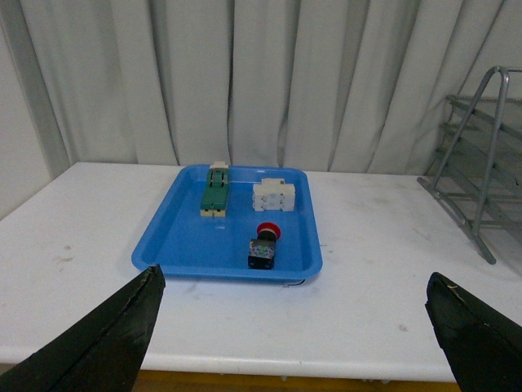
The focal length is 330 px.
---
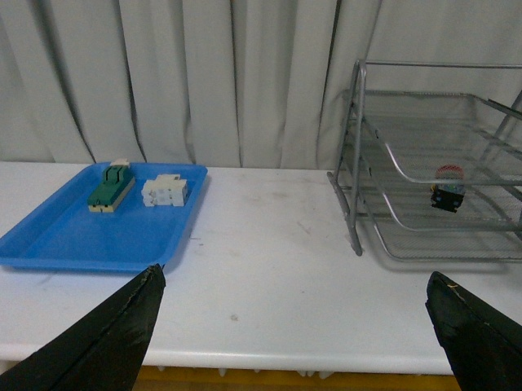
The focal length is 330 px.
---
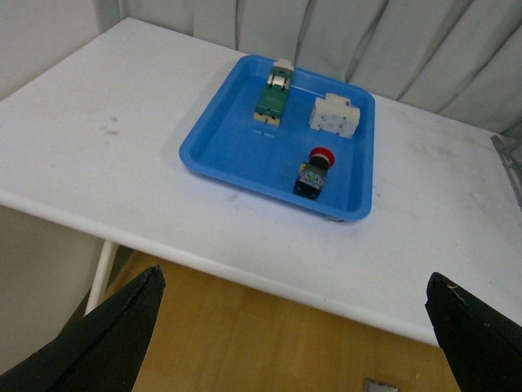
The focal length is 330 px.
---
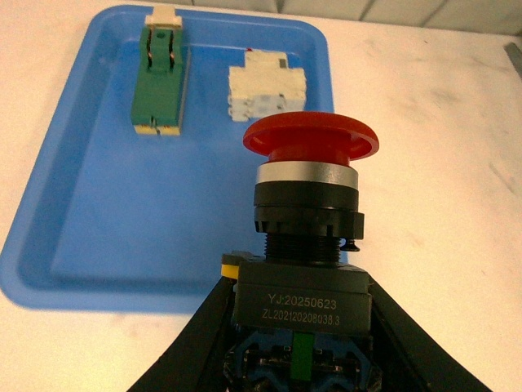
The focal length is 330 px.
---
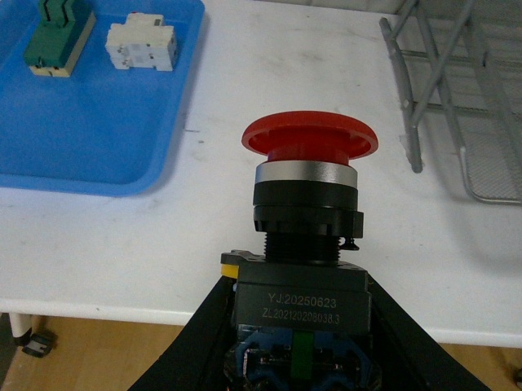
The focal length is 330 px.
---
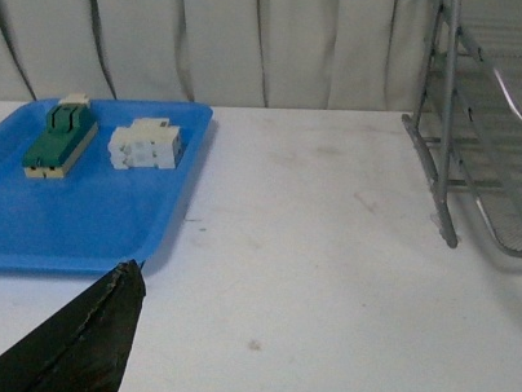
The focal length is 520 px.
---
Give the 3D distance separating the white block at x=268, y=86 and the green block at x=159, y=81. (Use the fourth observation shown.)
roughly 106 mm
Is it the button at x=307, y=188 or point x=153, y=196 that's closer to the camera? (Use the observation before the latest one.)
the button at x=307, y=188
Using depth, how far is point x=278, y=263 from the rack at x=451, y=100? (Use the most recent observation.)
roughly 229 mm
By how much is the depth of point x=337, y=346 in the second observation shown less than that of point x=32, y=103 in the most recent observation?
361 mm
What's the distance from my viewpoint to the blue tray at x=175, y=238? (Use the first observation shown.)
roughly 527 mm
